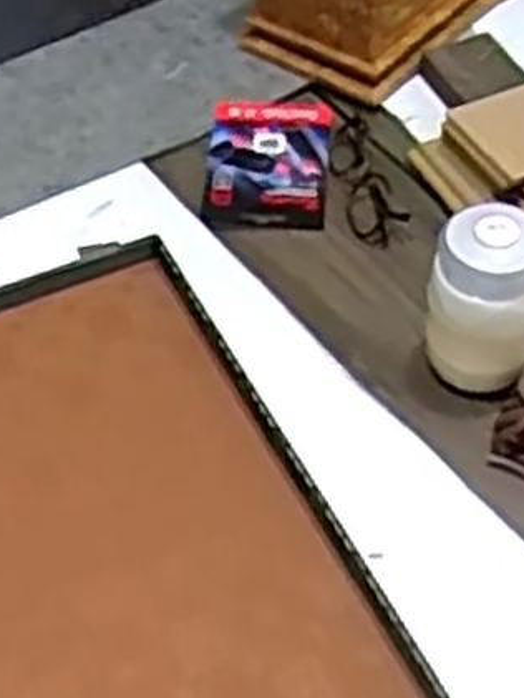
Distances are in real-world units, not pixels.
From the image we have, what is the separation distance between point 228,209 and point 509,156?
237 mm

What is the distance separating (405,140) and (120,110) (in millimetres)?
255

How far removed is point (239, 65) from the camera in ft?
3.819

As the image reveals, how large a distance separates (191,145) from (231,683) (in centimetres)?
51.9

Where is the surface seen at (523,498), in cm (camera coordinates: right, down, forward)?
(17.7, 10.1, 85.3)

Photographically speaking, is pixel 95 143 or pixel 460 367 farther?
pixel 95 143

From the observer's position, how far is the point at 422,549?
81.3 cm

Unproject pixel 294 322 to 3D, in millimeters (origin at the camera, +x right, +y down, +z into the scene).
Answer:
(25, -20, 959)

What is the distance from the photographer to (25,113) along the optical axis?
1.095 m

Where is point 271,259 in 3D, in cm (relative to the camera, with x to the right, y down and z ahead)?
(0.7, -7.3, 101.5)

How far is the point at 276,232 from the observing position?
102.9cm

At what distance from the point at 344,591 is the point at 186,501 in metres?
0.129

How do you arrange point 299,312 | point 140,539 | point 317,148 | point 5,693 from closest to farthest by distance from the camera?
point 5,693 < point 140,539 < point 299,312 < point 317,148

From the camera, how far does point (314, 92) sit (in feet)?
3.798

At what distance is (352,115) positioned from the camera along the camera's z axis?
110.2 cm

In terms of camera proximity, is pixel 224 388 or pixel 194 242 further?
pixel 194 242

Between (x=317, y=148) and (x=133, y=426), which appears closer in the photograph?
(x=133, y=426)

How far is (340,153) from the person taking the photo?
1083 mm

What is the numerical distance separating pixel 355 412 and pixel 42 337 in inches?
9.57

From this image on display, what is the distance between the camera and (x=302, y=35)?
3.772 ft

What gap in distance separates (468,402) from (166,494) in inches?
8.79

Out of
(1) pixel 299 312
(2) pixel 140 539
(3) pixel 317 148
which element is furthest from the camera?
(3) pixel 317 148

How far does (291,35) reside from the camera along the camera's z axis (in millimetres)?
1162
